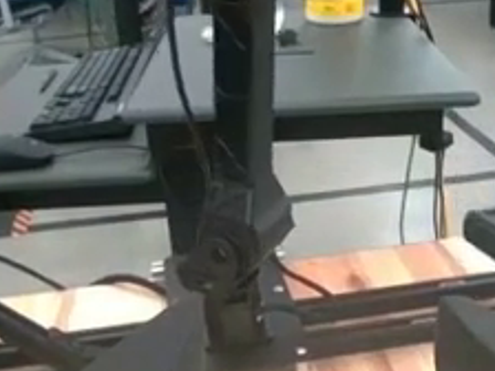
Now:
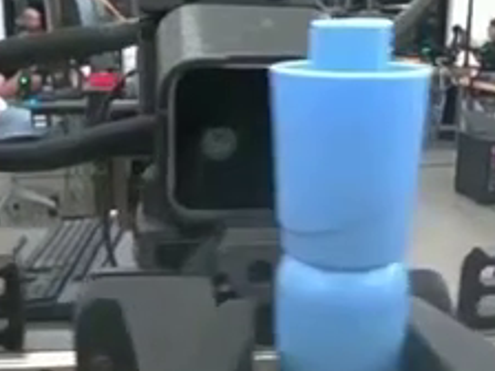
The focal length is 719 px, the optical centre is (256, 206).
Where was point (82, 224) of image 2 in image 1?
[112, 52]
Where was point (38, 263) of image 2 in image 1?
[71, 89]
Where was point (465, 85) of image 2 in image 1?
out of view
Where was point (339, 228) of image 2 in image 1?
moved
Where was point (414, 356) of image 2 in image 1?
on the gripper
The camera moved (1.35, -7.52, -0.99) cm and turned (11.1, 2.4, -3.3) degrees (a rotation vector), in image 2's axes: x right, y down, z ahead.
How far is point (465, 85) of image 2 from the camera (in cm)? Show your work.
Match in image 1: out of view, so can't triangulate
Estimated depth: about 579.8 cm
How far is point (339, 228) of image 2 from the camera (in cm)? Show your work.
Match in image 1: it moved, so can't triangulate
Estimated depth: about 8.4 cm
